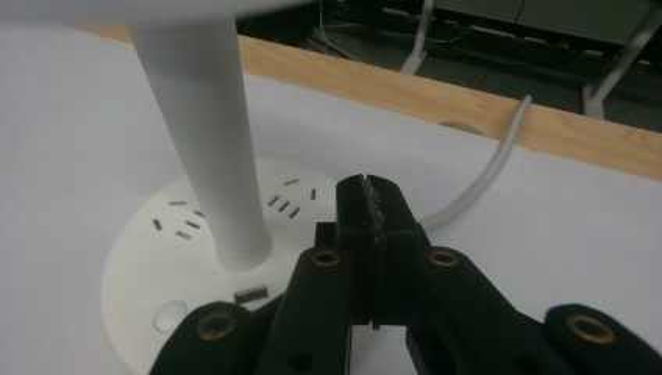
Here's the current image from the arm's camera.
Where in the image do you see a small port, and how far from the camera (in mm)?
(252,296), 133 mm
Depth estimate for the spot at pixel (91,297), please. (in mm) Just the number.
160
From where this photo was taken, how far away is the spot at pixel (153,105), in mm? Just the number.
261
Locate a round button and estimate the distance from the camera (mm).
(170,317), 127 mm
